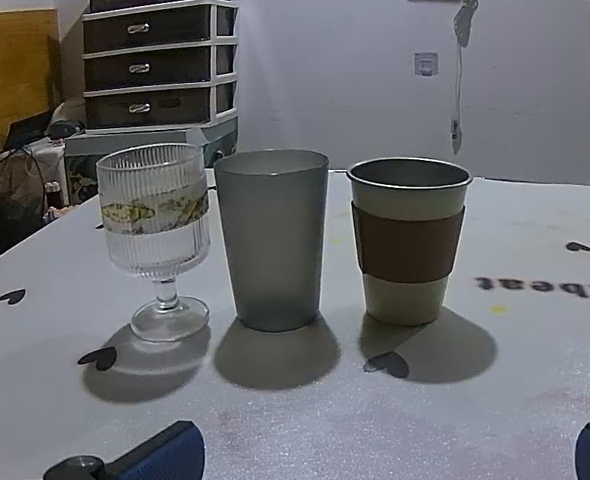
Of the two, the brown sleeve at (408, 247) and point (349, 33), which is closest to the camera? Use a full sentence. For the brown sleeve at (408, 247) versus point (349, 33), closer to the camera is the brown sleeve at (408, 247).
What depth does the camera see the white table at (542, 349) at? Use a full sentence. The scene depth at the white table at (542, 349) is 13.4 inches.
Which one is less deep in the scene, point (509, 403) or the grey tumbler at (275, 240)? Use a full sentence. Of point (509, 403) and the grey tumbler at (275, 240), the camera is closer to point (509, 403).
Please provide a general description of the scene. Three drinking vessels stand in a row on a white surface decorated with dark heart shapes: a clear ribbed goblet, a grey frosted tumbler, and a pale cup with a brown band. Behind them are a dark drawer unit with a white frame on the left and a plain, light-coloured wall. Parts of the gripper are visible along the bottom edge of the image.
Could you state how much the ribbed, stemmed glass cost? The price of the glass cannot be determined from the photo.
